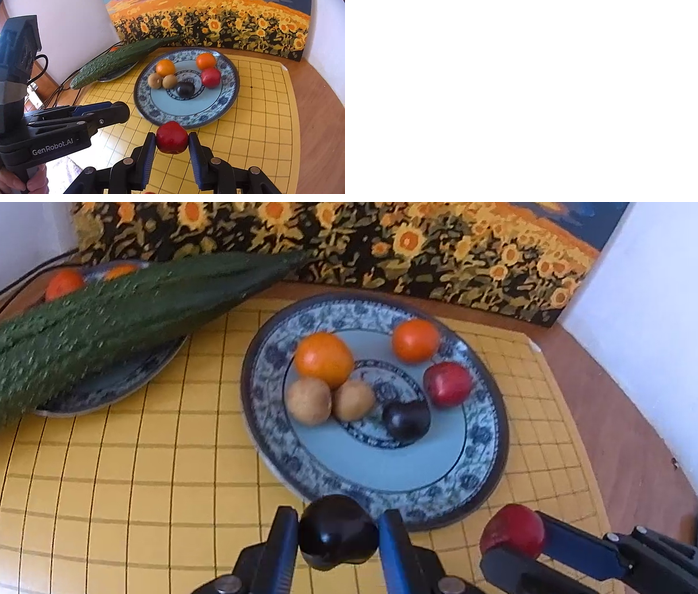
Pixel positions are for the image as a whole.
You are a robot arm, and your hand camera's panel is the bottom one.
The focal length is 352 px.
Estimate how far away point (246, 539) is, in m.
0.168
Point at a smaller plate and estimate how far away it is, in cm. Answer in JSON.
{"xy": [132, 381], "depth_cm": 18.5}
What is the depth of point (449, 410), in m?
0.232
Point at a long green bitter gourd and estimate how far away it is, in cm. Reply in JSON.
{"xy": [80, 334], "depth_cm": 14.5}
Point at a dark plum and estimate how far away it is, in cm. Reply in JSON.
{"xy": [336, 533], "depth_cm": 11.2}
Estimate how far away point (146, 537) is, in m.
0.155
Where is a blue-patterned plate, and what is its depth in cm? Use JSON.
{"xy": [464, 489], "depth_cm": 19.6}
